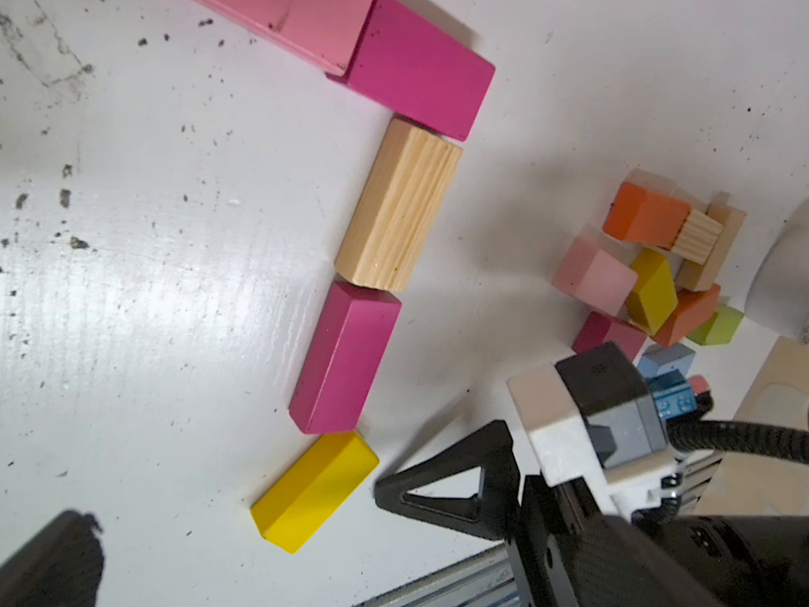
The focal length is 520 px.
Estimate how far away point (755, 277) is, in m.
0.48
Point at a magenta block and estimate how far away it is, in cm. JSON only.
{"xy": [416, 69], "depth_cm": 17.4}
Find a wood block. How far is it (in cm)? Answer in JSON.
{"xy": [416, 163], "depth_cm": 19.2}
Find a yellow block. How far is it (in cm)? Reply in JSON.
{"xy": [338, 462], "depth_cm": 23.7}
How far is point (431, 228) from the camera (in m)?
0.23
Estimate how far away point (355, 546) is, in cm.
29.5
